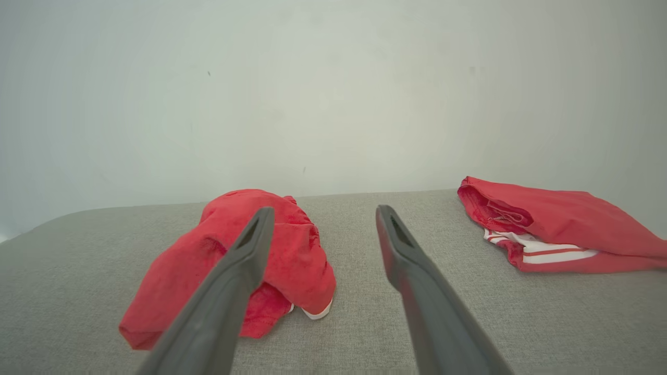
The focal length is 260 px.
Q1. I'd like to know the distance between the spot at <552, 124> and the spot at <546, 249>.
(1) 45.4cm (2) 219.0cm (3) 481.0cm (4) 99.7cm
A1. 1

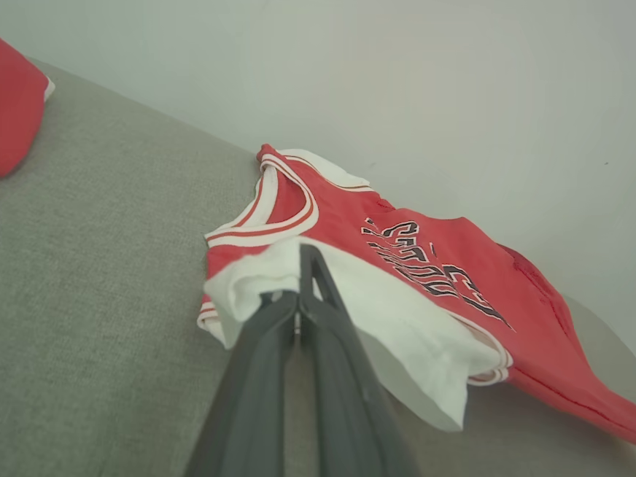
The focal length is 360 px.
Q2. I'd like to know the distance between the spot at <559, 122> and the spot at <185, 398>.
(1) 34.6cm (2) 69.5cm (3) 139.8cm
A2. 2

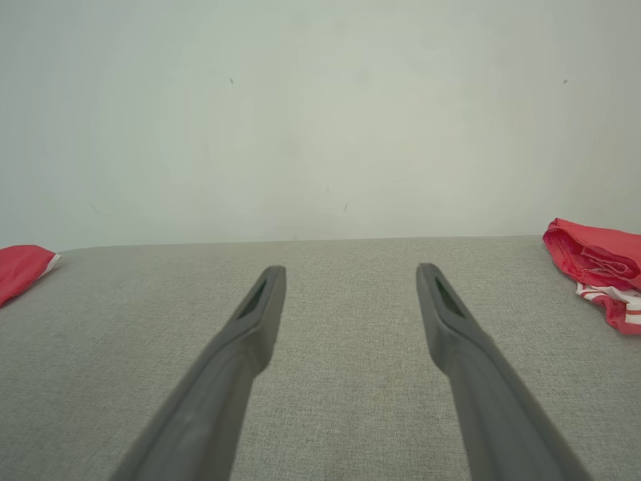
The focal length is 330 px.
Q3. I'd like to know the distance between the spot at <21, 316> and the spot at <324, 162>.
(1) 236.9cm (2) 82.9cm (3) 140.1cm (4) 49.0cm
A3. 4

